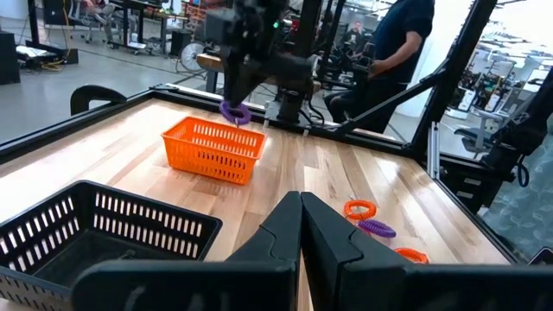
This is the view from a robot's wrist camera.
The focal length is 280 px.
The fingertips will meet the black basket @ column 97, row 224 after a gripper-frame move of 20.2 centimetres to the left, 11.0 centimetres down and 15.4 centimetres forward.
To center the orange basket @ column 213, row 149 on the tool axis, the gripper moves 10.8 centimetres to the left and 7.5 centimetres down.
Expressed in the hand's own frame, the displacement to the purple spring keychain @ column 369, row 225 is 11.9 centimetres to the right, 17.1 centimetres down and 24.8 centimetres forward.
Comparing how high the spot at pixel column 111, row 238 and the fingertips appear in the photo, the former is lower.
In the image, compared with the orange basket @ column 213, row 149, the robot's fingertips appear lower.
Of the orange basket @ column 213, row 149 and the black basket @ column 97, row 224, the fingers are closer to the black basket.
